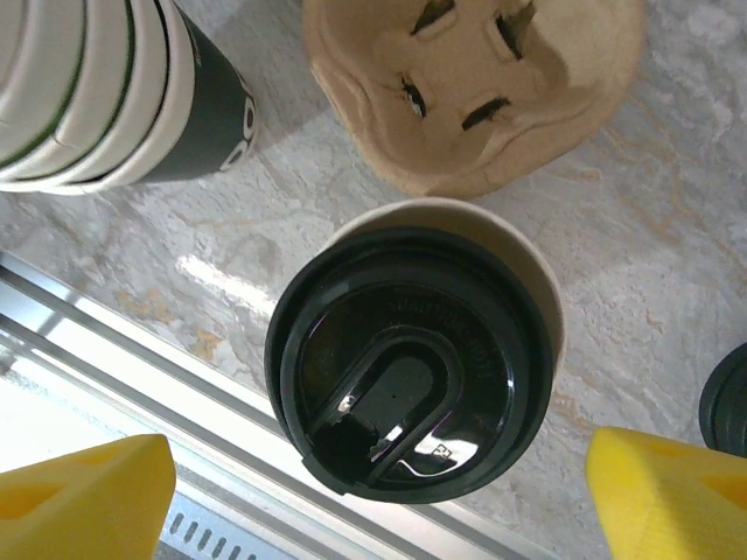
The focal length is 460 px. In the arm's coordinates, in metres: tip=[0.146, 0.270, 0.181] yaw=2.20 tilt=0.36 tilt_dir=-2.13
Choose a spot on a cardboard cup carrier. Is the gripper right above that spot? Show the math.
Cardboard cup carrier: pixel (479, 82)
Spot straight below the gripper: (396, 393)
Offset right in the picture ≈ 0.029 m
Offset up in the picture ≈ 0.108 m
Picture right, in the arm's axes = (cos(yaw), sin(yaw)) = (cos(2.20), sin(2.20)) = (-0.589, 0.808)
Picture up, in the arm's axes = (-sin(yaw), cos(yaw)) = (-0.808, -0.589)
Move = offset right · picture right + offset up · picture up = 0.029 · (-0.589, 0.808) + 0.108 · (-0.808, -0.589) = (-0.104, -0.040) m
Target = tip + move = (0.146, 0.270) + (-0.104, -0.040) = (0.042, 0.230) m
Length of the move = √((-0.104)² + (-0.040)²) = 0.111 m
Lined up (within 0.02 m)? 0.111 ≥ 0.02, so no
